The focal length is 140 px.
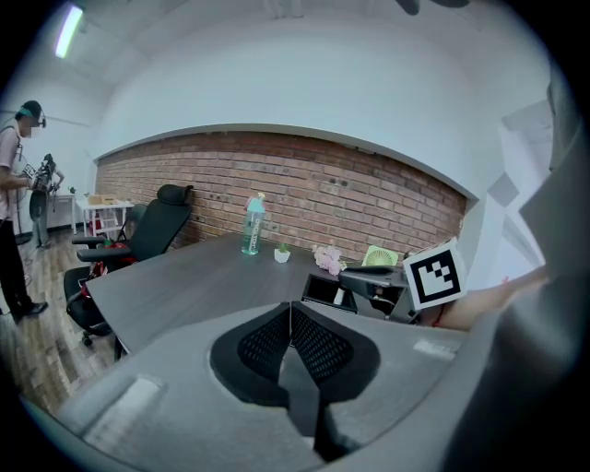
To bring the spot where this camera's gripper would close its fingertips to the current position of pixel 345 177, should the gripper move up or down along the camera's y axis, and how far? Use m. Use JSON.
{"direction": "up", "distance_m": 0.400}

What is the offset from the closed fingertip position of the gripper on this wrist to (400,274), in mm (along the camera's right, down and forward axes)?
(160, 10, 73)

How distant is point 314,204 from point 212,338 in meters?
0.835

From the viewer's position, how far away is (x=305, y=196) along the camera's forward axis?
83.7 cm

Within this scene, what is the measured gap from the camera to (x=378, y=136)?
0.596m

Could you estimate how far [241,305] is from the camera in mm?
302

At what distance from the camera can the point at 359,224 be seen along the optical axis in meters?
0.821

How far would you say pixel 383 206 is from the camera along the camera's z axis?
30.87 inches

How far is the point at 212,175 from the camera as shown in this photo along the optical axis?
88.8 cm

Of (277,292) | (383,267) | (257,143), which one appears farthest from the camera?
(257,143)

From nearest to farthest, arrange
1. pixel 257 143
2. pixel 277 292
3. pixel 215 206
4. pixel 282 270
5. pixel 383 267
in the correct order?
pixel 383 267
pixel 277 292
pixel 282 270
pixel 257 143
pixel 215 206

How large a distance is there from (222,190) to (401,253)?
1.318 meters

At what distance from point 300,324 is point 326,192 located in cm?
81.6

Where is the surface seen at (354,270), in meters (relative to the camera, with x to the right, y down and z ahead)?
(0.123, 0.074, 0.263)

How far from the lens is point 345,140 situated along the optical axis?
0.676 metres

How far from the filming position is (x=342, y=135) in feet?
2.089

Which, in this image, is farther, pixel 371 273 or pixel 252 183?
pixel 252 183

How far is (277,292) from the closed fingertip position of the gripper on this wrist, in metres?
0.307

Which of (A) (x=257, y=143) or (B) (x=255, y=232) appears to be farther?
(A) (x=257, y=143)

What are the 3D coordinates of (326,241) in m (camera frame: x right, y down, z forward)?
(0.211, 0.044, 0.864)

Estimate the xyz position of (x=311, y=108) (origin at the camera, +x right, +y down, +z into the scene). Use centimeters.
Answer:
(9.8, -70.0, 61.5)

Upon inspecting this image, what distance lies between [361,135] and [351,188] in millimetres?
307

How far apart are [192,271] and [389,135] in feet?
3.594

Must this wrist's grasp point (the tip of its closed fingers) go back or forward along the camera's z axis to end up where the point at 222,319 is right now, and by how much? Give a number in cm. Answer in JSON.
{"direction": "back", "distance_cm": 3.3}

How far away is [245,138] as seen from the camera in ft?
2.677

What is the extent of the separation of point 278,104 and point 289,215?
0.676 meters

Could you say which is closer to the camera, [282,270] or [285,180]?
[282,270]
